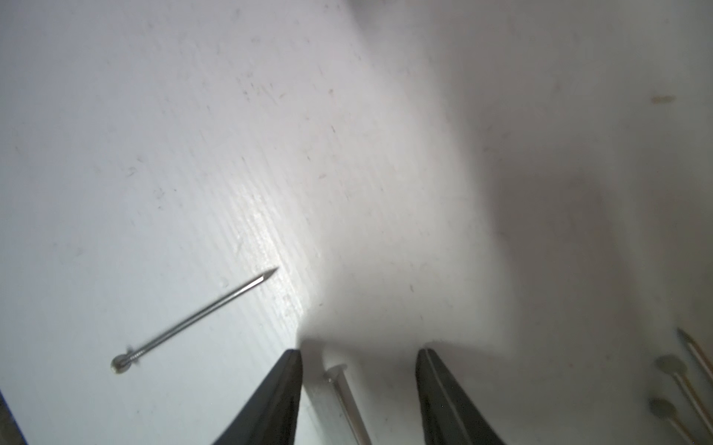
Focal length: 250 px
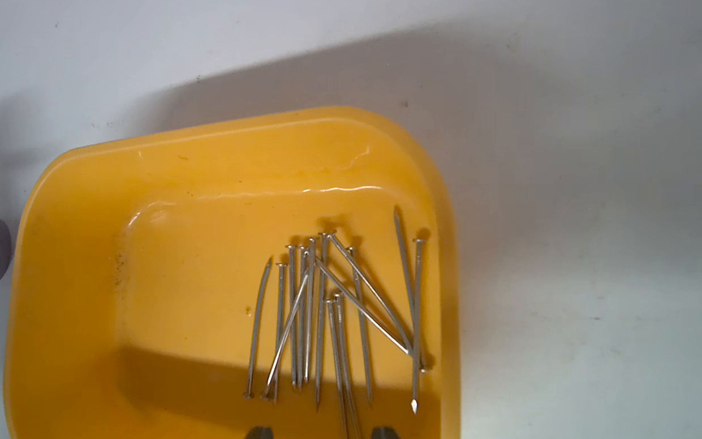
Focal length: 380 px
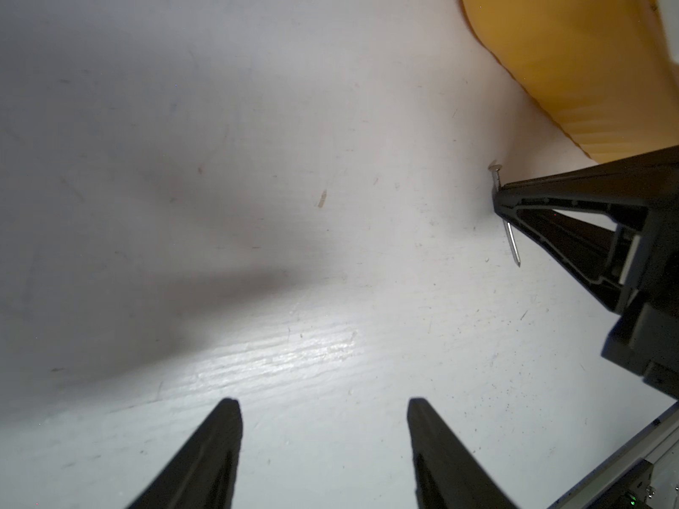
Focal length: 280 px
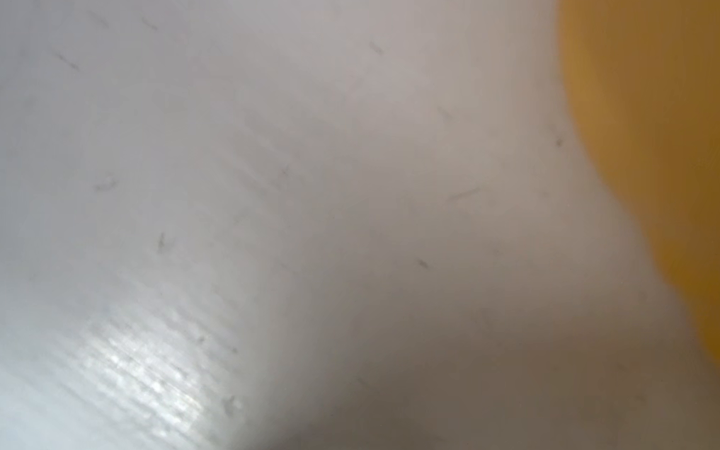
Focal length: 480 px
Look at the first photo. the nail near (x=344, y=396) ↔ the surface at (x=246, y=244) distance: 6.3cm.
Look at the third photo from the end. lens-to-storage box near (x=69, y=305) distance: 22.2cm.
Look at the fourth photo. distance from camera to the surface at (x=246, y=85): 7.5cm.
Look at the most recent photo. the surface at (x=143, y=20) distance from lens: 7.2cm.
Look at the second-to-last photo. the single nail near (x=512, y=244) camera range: 20.0cm.
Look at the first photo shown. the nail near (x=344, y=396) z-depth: 9.2cm.
